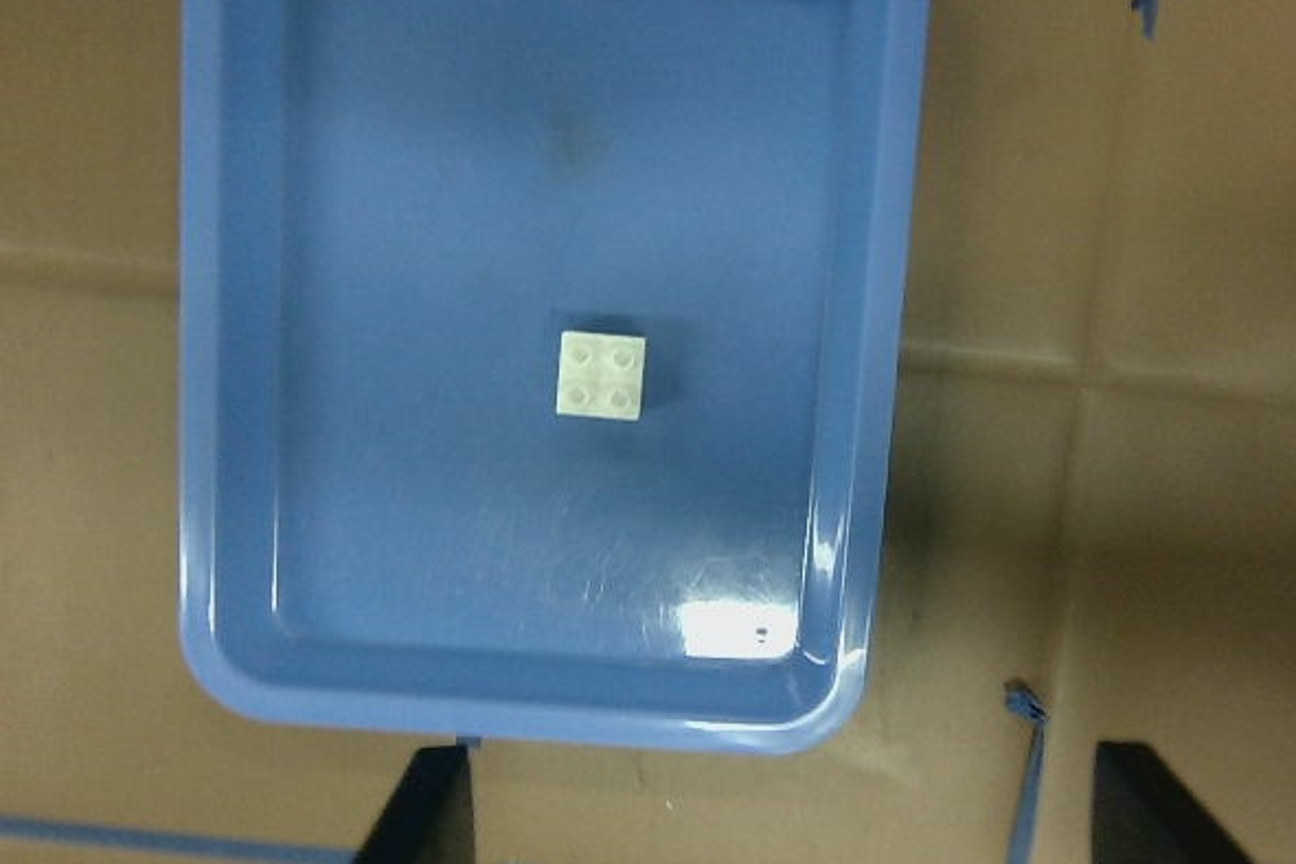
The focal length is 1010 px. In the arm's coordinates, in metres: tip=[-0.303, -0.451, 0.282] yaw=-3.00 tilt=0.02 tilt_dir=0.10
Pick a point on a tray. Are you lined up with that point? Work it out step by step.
Tray: pixel (211, 411)
Spot straight below the gripper: (750, 463)
Error right in the picture: about -0.205 m
Error up in the picture: about 0.028 m
Picture right, in the arm's axes = (cos(yaw), sin(yaw)) = (cos(-3.00), sin(-3.00)) = (-0.990, -0.141)
Picture up, in the arm's axes = (-sin(yaw), cos(yaw)) = (0.141, -0.990)
Move = error right * picture right + error up * picture up = -0.205 * (-0.990, -0.141) + 0.028 * (0.141, -0.990) = (0.207, 0.001) m
Target = tip + move = (-0.303, -0.451) + (0.207, 0.001) = (-0.096, -0.450) m
Distance to move = sqrt(0.207^2 + 0.001^2) = 0.207 m
Lined up (within 0.02 m)? 0.207 >= 0.02, so no
